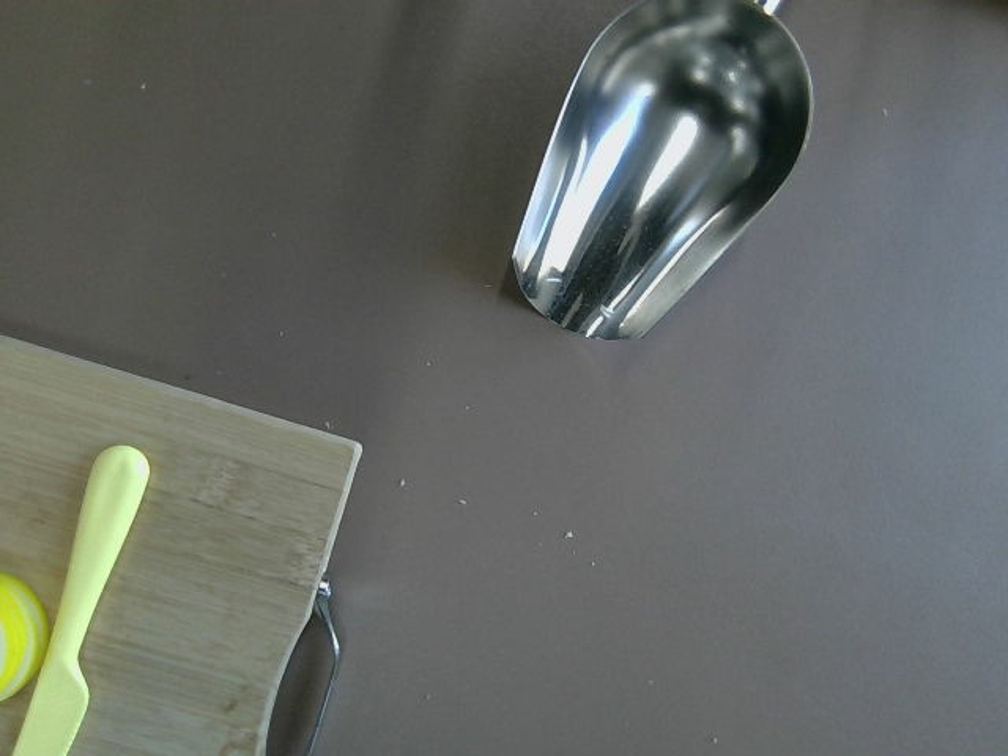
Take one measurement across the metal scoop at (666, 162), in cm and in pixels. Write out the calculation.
Real span ~ 9.3 cm
Edges: (561, 114), (762, 207)
Apparent span = sqrt((762 - 561)**2 + (207 - 114)**2) = 221 px
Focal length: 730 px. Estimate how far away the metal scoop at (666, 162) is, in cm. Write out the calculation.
Distance from the camera = focal length * real span / apparent span = 730 * 9.3 / 221 = 30.7 cm
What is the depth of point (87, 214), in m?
0.322
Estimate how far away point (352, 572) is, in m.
0.334
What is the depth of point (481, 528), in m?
0.337
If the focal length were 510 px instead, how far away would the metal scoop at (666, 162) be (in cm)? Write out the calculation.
Distance from the camera = focal length * real span / apparent span = 510 * 9.3 / 221 = 21.5 cm
